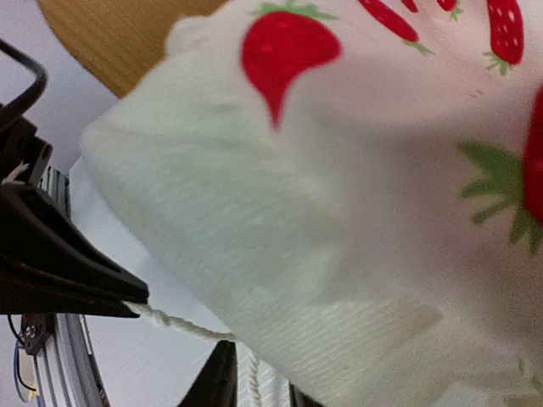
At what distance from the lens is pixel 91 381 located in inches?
7.45

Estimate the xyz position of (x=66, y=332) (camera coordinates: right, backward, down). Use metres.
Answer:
(-0.196, -0.223, 0.127)

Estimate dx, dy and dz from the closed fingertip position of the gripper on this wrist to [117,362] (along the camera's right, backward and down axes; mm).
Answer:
(-115, -92, 72)

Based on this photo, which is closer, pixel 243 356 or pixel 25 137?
pixel 25 137

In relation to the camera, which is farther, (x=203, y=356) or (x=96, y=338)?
(x=96, y=338)

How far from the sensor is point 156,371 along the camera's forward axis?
16.7 cm

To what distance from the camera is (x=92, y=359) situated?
0.199 meters

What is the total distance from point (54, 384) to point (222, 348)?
0.252 m

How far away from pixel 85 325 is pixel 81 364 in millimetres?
38

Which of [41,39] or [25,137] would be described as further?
[41,39]

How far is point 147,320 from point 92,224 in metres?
0.156

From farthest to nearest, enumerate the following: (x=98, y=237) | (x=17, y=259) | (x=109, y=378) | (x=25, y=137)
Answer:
(x=98, y=237) > (x=109, y=378) > (x=25, y=137) > (x=17, y=259)

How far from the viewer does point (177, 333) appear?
17.4 cm

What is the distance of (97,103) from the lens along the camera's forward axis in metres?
0.386

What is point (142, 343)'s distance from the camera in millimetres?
183

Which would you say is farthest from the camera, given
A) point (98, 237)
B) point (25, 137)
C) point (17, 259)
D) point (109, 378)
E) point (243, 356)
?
point (98, 237)

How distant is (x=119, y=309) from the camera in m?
0.104

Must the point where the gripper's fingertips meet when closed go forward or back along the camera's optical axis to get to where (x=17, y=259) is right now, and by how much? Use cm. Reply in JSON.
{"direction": "back", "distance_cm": 1.9}

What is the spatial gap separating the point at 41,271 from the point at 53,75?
39.3 centimetres

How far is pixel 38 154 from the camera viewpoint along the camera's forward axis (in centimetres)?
11.3

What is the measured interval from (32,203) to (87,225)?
0.210 meters

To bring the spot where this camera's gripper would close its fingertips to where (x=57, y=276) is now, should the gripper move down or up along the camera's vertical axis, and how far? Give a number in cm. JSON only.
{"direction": "up", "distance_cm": 2.6}

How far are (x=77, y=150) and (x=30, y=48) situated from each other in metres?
0.186

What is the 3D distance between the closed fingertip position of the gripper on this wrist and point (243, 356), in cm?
6.4

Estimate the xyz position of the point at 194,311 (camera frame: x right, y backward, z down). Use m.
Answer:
(-0.045, -0.176, 0.069)

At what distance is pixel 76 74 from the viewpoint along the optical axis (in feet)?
1.118

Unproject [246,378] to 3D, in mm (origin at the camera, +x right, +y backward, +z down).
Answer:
(-10, -140, 95)
